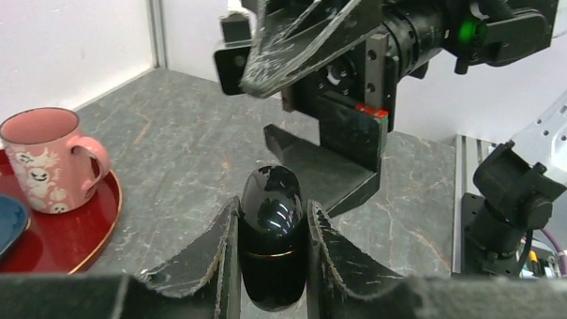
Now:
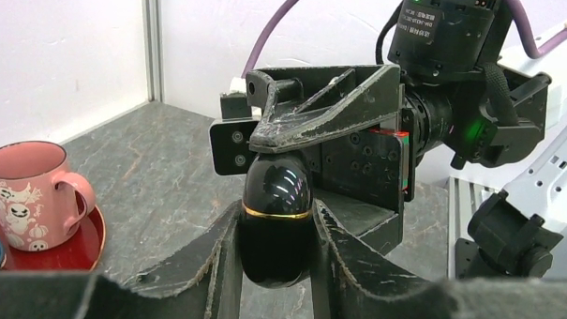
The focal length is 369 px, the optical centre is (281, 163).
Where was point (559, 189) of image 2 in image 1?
[564, 138]
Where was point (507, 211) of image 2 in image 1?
[511, 160]
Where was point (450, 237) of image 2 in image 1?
[456, 193]
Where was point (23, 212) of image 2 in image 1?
[43, 176]
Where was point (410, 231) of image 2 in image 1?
[418, 187]
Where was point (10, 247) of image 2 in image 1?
[33, 210]
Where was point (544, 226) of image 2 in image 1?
[545, 174]
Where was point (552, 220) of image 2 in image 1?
[554, 169]
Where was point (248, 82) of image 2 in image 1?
moved
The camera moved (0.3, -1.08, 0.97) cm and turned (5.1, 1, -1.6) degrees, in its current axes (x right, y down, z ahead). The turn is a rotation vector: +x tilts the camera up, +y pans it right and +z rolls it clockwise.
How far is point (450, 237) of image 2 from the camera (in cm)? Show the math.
Same point in image 1: (456, 193)
Lens distortion: small
Corrected for the turn = (456, 193) rotated by (-5.1, -1, 1.6) degrees = (449, 231)
Parallax in y = 231 - 237 = -6 px, too small to triangulate
Depth ≈ 59.9 cm
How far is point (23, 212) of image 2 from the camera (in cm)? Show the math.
Same point in image 1: (43, 176)
Lens distortion: small
Corrected for the turn = (43, 176) rotated by (-5.1, -1, 1.6) degrees = (31, 203)
Parallax in y = 203 - 212 = -9 px, too small to triangulate
Depth ≈ 42.5 cm
